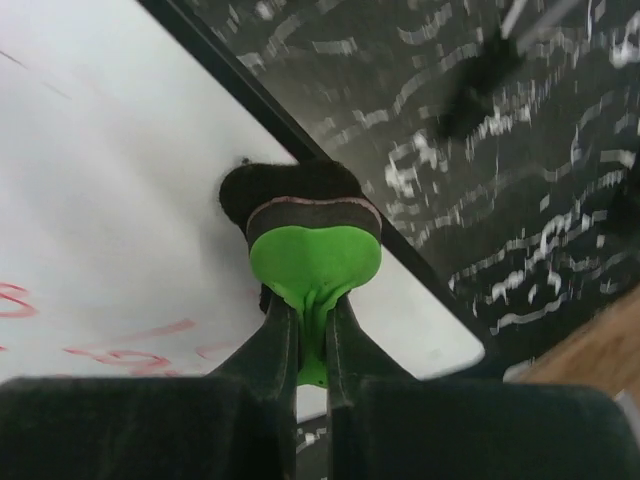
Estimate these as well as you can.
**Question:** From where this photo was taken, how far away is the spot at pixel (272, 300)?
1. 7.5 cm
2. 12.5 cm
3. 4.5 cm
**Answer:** 2

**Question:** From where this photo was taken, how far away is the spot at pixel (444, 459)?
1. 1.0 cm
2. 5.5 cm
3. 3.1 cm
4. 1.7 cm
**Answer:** 3

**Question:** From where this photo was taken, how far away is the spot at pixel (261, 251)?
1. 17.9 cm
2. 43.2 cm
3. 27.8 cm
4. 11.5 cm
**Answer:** 4

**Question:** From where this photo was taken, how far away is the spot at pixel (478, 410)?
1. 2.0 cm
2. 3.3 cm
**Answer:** 2

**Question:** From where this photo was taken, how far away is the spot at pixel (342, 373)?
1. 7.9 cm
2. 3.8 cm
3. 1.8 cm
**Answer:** 1

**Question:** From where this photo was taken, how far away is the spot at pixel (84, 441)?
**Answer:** 3.1 cm.

